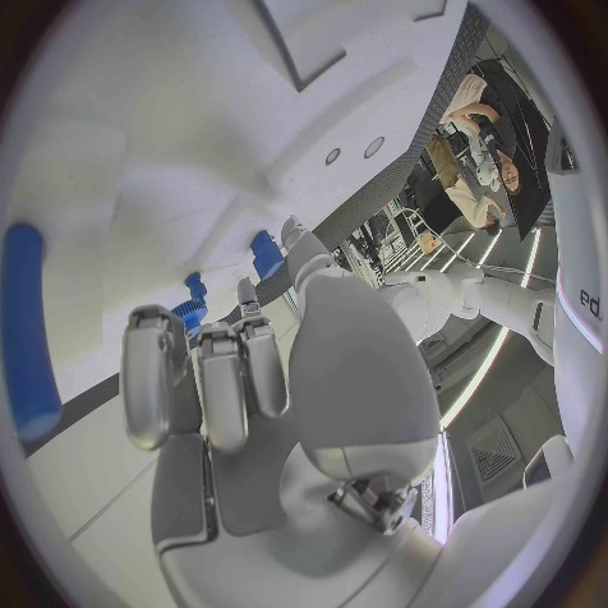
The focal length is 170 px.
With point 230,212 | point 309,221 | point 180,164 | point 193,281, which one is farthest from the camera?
point 309,221

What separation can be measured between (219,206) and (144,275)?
5.6 centimetres

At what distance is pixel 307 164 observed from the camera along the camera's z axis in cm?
9.5

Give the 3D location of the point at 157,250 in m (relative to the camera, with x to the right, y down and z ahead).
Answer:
(-0.079, -0.023, 0.071)

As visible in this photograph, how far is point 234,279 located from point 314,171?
0.134 metres

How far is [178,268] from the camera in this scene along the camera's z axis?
0.099 meters

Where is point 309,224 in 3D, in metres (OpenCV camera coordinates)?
(0.007, -0.079, 0.205)

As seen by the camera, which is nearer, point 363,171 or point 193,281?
point 193,281

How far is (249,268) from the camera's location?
19.7cm

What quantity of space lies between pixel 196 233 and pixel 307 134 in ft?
0.254

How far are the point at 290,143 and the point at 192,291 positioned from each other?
0.110m

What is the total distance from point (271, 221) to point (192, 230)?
0.223ft

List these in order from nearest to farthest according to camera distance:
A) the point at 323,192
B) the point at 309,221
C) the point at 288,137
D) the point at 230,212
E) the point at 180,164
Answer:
1. the point at 180,164
2. the point at 288,137
3. the point at 230,212
4. the point at 323,192
5. the point at 309,221

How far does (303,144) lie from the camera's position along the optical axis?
81mm

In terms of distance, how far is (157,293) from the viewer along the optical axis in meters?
0.098

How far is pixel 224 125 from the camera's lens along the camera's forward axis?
0.047 meters

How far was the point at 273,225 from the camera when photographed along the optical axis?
0.144 meters

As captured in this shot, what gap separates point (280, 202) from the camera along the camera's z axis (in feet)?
0.398

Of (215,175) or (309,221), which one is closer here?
(215,175)

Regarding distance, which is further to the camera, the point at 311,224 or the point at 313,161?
the point at 311,224

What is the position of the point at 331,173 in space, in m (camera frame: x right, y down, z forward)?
(0.023, -0.085, 0.125)

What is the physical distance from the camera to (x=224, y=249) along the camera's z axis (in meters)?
0.124

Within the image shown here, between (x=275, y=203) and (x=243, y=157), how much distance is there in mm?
51
